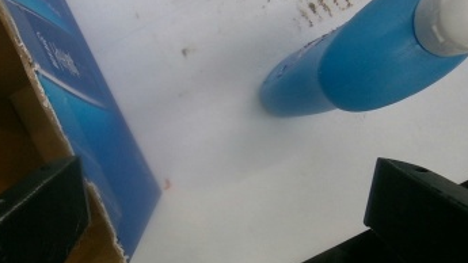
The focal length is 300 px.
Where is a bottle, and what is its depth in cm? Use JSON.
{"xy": [408, 38], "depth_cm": 13.0}
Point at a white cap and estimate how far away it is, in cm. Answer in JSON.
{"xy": [449, 16], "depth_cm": 11.5}
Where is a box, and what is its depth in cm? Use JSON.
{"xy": [14, 107], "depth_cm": 29.1}
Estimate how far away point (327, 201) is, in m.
0.316
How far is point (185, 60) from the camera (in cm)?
29.5
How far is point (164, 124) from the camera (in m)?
0.301
